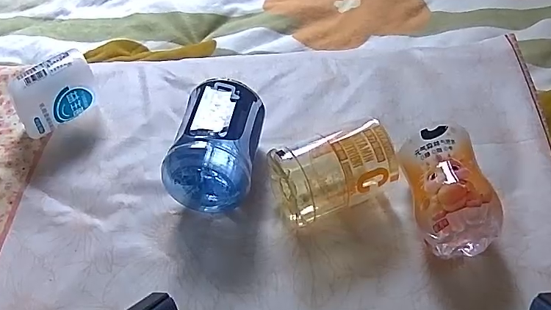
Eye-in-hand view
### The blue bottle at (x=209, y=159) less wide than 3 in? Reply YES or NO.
YES.

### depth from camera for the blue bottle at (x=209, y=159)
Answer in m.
0.366 m.

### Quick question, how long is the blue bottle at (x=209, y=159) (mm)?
100 mm.

